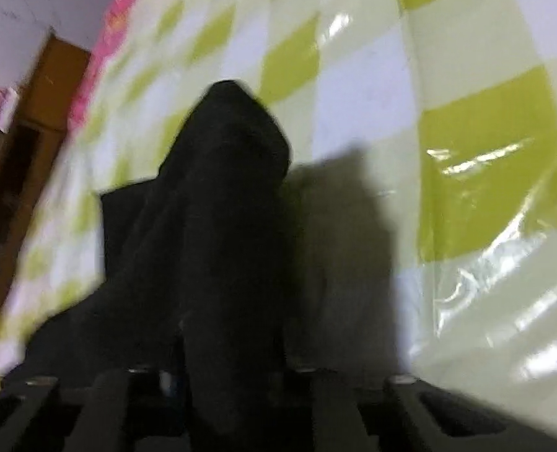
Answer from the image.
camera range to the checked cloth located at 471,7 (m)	0.15
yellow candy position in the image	not in this picture
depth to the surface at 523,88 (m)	0.13
